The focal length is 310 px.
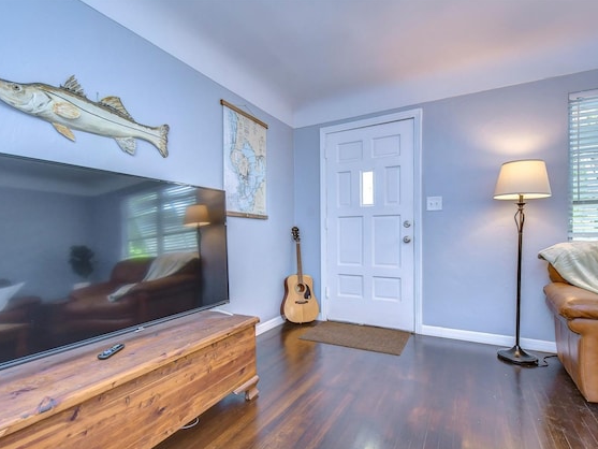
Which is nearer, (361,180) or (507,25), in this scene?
(507,25)

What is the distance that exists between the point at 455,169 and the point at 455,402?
1863 mm

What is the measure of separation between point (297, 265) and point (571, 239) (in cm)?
231

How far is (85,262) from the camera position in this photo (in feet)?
4.08

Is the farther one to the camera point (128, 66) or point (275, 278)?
point (275, 278)

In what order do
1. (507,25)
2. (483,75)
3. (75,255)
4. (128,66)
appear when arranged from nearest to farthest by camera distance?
(75,255)
(128,66)
(507,25)
(483,75)

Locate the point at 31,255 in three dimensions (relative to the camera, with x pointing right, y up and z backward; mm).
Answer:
(-953, -109, -1096)

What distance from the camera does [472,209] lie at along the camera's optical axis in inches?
105

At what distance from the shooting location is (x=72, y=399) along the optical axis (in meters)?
0.96

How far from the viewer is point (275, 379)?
1998 mm

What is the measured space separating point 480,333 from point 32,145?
327 cm

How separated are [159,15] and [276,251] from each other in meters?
2.10

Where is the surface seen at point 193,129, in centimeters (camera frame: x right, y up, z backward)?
(-76, 68, -221)

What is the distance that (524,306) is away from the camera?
2493mm

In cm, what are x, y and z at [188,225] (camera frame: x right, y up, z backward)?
(-61, 0, -171)

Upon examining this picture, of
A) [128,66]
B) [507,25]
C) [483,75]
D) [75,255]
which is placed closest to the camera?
[75,255]

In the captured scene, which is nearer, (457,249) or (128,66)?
(128,66)

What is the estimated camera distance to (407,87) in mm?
2890

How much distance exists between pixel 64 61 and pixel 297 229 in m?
2.38

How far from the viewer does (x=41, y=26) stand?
4.64ft

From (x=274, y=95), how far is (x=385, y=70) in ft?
3.52

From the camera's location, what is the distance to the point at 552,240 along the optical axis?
2.40 meters

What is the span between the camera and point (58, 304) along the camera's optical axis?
1.17 m
